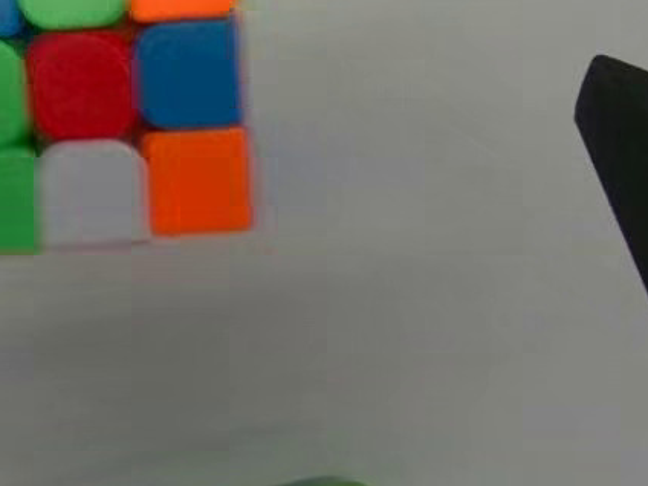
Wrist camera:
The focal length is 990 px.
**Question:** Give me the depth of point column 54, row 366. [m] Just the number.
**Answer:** 0.23

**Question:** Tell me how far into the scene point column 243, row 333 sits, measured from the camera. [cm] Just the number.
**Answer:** 23

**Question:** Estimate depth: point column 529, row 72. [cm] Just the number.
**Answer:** 24

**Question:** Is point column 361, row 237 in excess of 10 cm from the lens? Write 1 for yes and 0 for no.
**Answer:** 1

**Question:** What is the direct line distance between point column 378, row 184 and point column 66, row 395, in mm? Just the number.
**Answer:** 88

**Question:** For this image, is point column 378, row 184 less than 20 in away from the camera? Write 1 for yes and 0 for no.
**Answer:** 1

